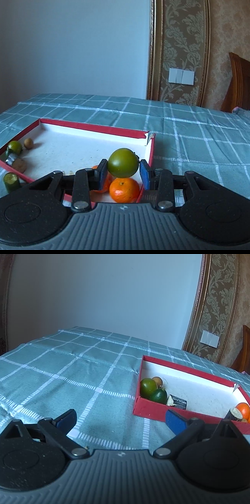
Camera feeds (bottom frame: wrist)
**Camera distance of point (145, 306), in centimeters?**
76.9 cm

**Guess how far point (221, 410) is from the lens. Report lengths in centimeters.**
26.0 cm

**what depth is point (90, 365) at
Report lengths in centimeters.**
31.4 cm

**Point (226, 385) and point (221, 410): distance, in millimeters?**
130 mm

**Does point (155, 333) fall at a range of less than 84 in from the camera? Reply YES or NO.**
YES

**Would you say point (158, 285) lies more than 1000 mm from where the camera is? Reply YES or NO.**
NO

